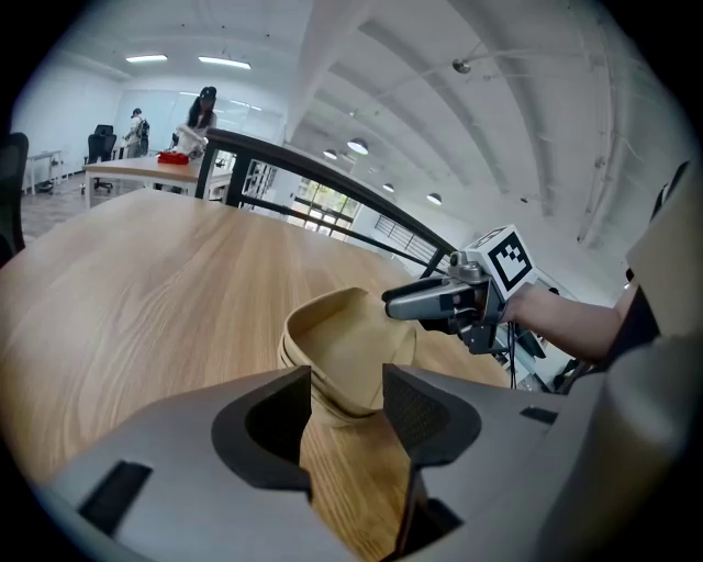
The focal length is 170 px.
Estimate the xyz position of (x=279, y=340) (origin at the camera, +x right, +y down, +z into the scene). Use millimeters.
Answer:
(-90, 74, 195)

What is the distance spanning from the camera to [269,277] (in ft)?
0.965

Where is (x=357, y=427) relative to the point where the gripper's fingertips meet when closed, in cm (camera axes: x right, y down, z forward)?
(-0.1, 9.9, 3.2)

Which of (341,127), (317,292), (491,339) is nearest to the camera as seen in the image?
(491,339)

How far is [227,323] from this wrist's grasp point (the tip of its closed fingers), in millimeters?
174

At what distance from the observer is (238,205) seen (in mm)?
605

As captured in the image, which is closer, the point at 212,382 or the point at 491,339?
the point at 212,382

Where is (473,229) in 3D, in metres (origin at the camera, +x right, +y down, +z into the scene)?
(4.237, -1.824, 4.822)

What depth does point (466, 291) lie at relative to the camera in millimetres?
169

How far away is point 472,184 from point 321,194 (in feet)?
21.063

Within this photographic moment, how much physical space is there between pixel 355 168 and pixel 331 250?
23.476 ft

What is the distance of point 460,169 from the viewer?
4044mm

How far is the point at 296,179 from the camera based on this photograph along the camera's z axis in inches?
258.49

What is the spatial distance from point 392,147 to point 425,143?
51.36 inches

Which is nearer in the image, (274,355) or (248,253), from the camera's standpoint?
(274,355)

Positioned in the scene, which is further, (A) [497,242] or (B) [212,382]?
(A) [497,242]

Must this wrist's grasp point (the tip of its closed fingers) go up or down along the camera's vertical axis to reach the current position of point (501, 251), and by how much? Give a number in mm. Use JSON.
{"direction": "up", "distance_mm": 88}

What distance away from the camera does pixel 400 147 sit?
4460mm

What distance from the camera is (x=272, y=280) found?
290mm

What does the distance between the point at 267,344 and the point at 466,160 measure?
19.466 ft

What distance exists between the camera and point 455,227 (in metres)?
5.393

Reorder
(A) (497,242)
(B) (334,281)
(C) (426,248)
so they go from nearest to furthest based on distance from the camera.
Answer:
(A) (497,242) → (B) (334,281) → (C) (426,248)

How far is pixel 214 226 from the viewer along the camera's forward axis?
0.344 metres

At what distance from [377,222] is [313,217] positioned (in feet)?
24.960

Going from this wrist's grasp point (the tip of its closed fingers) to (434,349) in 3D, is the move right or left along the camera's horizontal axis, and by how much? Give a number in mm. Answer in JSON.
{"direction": "right", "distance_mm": 182}

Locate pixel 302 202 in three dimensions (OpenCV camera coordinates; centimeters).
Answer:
(-230.8, -385.6, 734.7)
